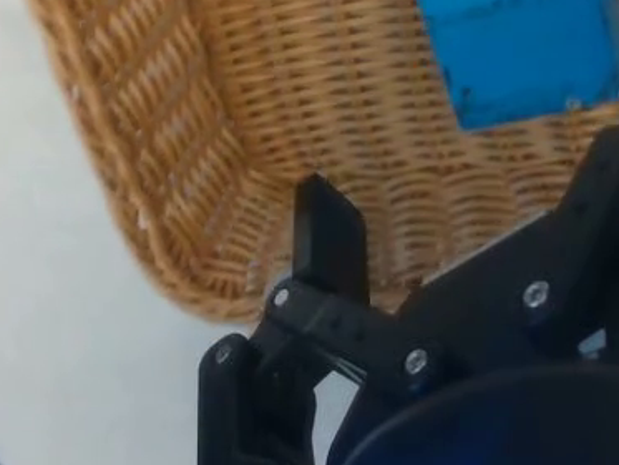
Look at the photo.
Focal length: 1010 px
At what distance from the camera does the basket at pixel (121, 85) appear (cm)? Leave out the unit.
34.3
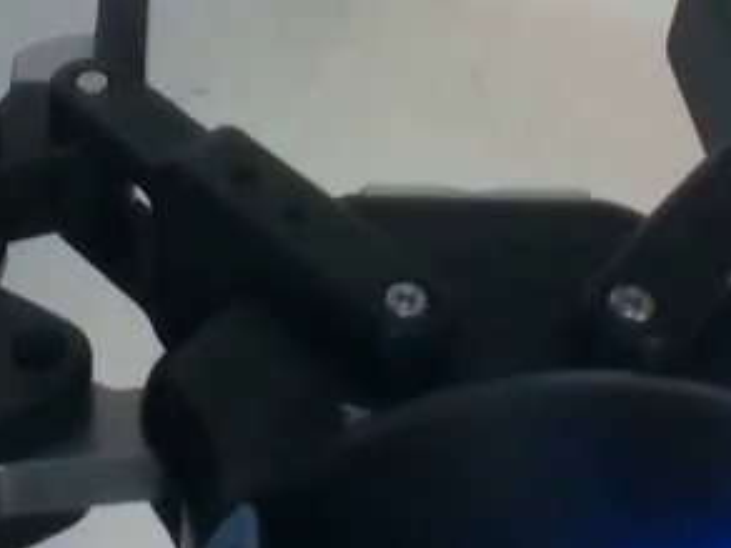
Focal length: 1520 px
At what distance from the camera does pixel (552, 93) appear (cm)? Leave out the unit.
40.2
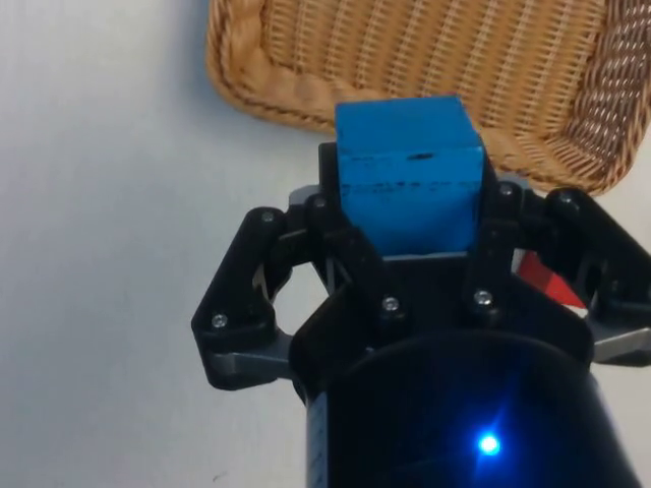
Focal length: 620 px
At what distance from the camera does the blue cube at pixel (408, 169) appear (cm)? Leave out the unit.
18.3
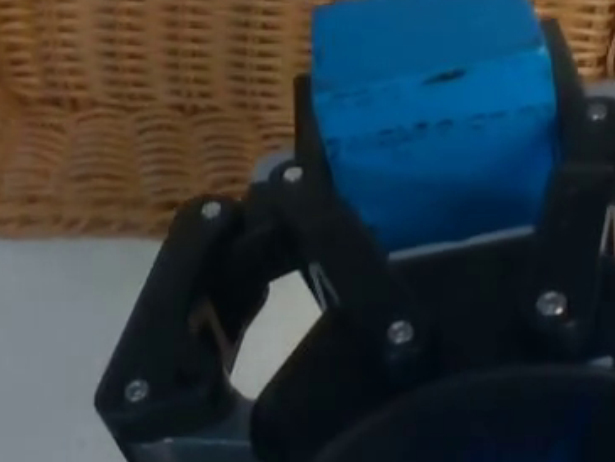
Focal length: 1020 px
At what distance from the camera does pixel (95, 241) appear (cm)? Leave out the unit.
43.2
